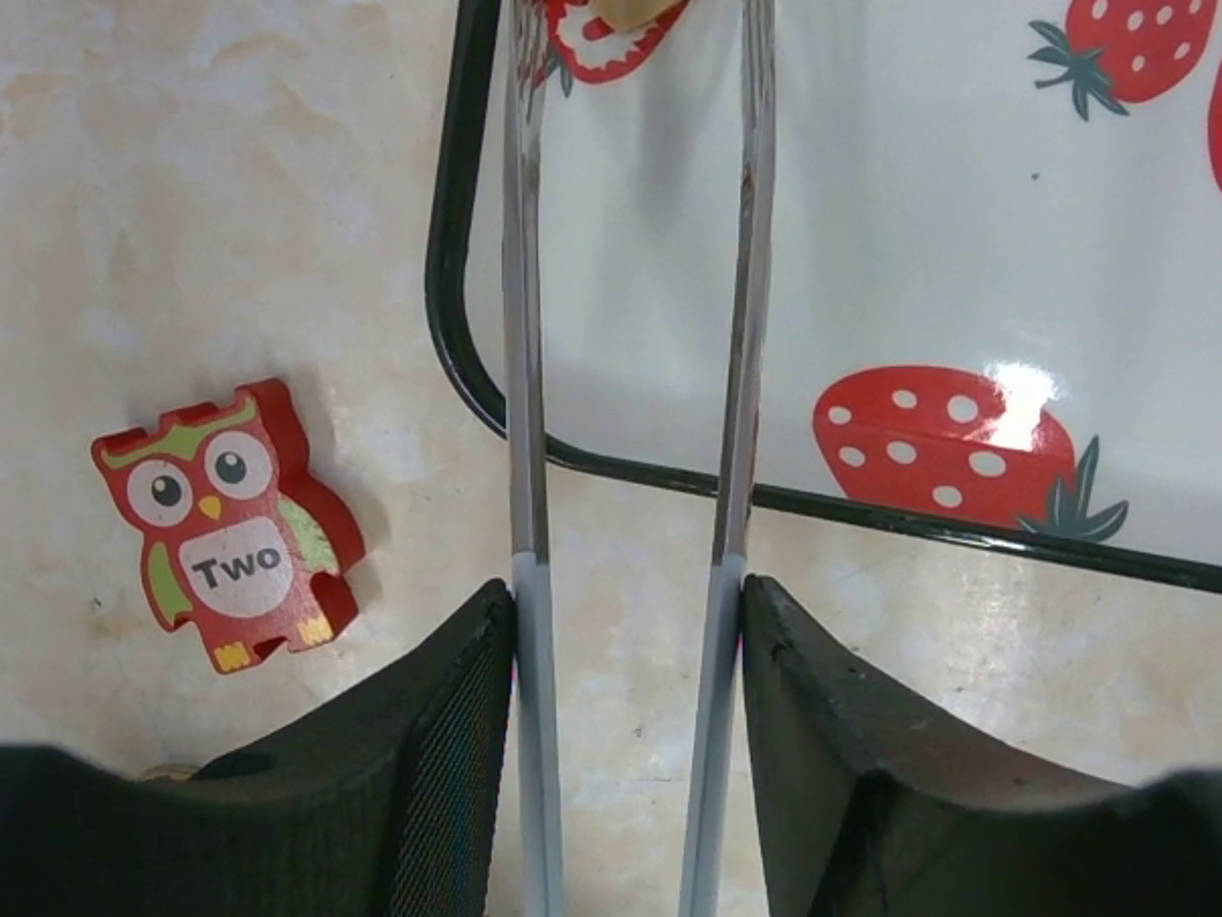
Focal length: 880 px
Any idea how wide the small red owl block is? About 53 millimetres
